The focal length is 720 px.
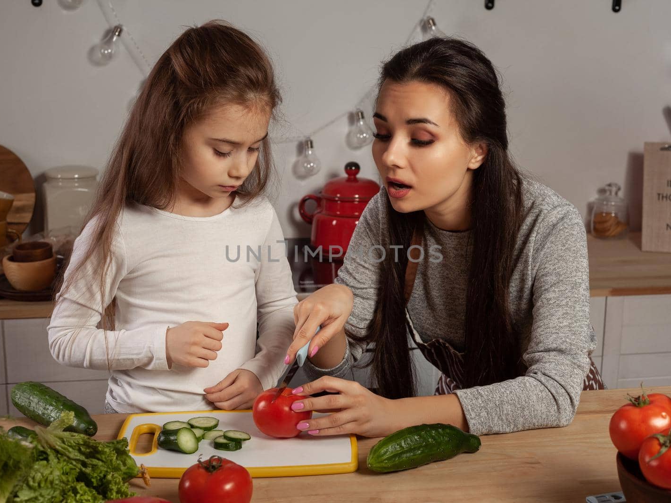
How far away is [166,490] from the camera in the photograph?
0.93 metres

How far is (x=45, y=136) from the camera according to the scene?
7.96ft

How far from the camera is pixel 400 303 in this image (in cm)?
151

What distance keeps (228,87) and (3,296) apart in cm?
123

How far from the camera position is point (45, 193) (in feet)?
7.79

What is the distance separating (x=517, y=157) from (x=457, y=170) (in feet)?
4.78

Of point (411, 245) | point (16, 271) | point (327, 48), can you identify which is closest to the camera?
point (411, 245)

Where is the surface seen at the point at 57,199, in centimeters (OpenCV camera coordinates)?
(-91, -17, 236)

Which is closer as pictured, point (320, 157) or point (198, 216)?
point (198, 216)

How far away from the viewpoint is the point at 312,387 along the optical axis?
1.07 meters

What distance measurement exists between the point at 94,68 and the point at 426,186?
1528 mm

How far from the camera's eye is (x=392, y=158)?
1.29 m

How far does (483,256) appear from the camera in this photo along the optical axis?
141cm

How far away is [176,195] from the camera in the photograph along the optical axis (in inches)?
54.7

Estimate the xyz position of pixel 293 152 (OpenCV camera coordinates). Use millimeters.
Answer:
(-149, -352, 2570)

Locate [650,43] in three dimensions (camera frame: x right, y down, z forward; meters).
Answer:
(1.17, -0.77, 2.69)

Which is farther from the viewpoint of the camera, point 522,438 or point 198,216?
point 198,216

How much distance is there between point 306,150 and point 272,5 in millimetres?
497

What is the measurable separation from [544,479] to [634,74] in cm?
216

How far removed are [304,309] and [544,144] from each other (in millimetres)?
1805

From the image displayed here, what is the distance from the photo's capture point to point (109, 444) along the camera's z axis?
33.4 inches

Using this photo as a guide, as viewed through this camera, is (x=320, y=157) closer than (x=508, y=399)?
No

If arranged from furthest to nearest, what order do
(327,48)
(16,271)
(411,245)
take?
(327,48)
(16,271)
(411,245)
